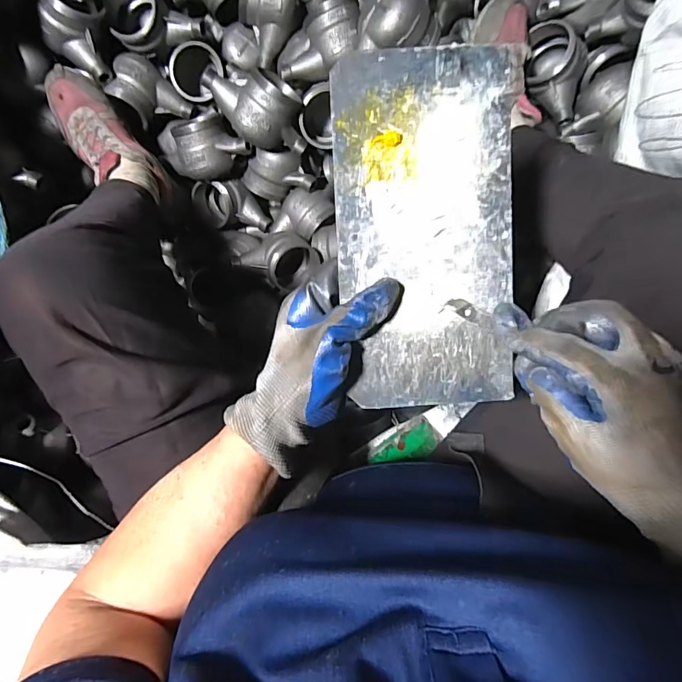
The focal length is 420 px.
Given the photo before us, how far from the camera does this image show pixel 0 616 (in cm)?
35.0

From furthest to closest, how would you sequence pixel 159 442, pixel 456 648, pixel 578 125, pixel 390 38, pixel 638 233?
pixel 578 125, pixel 390 38, pixel 638 233, pixel 159 442, pixel 456 648

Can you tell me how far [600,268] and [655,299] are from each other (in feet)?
0.144

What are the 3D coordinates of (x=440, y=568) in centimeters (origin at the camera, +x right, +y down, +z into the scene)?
(4.2, 9.9, 19.7)

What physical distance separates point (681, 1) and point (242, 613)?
621mm

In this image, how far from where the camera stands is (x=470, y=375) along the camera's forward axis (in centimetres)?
31.2

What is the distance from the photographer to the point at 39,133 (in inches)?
20.95

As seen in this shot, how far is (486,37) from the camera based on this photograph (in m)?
0.553

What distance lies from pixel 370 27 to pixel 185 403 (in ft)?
1.592

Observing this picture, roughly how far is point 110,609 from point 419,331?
0.870 feet

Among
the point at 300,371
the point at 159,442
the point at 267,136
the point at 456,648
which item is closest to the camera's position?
the point at 456,648

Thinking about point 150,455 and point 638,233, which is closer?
point 150,455

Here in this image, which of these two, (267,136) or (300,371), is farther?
(267,136)

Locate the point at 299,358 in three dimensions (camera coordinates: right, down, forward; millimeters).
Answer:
(-28, 10, 267)

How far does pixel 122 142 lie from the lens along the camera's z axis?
52.7 cm

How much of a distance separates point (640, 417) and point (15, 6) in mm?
739

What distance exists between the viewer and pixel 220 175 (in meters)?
0.609

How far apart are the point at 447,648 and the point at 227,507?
15.7 centimetres

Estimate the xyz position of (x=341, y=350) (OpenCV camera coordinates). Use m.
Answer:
(-0.002, 0.005, 0.274)

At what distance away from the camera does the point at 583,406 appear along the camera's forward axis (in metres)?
0.259

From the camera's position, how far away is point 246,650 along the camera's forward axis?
17.6 cm

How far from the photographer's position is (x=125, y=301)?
0.281m

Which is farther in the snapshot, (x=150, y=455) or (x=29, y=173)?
(x=29, y=173)
